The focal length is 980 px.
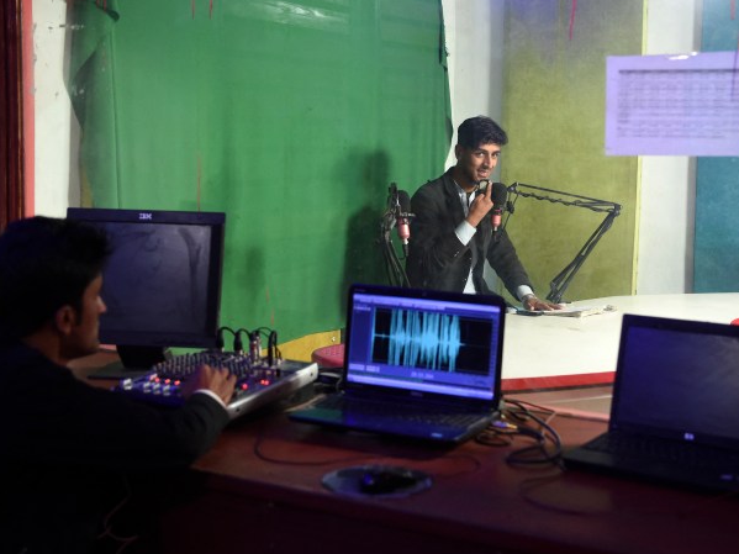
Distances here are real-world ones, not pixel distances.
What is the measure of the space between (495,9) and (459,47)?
0.33 metres

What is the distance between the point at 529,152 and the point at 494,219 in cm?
88

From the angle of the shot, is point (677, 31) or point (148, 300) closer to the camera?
point (148, 300)

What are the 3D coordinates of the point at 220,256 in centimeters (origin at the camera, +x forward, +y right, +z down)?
(216, -33, -5)

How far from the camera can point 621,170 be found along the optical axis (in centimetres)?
496

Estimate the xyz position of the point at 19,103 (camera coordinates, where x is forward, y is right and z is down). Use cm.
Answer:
(265, -95, -47)

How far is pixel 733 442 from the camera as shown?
1653mm

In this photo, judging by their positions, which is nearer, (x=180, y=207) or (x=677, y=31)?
(x=180, y=207)

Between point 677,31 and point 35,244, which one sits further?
point 677,31

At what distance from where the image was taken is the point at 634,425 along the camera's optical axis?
175cm

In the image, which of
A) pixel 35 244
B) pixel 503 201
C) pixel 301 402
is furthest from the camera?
pixel 503 201

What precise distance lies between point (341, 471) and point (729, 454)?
0.65m

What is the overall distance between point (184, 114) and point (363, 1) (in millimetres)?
1295

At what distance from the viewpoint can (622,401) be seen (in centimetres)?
177

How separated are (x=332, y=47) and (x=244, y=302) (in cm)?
116

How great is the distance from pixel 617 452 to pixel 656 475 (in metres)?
0.12

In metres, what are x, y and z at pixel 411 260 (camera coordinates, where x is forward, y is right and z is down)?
(4.27, 0.18, -0.07)

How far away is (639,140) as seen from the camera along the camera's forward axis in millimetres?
2107

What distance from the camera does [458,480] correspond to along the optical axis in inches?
63.1

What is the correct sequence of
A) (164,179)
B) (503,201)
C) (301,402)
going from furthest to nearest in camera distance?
(503,201)
(164,179)
(301,402)

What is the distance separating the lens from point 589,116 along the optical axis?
4.85 meters

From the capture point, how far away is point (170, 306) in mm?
2182

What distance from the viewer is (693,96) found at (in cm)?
203
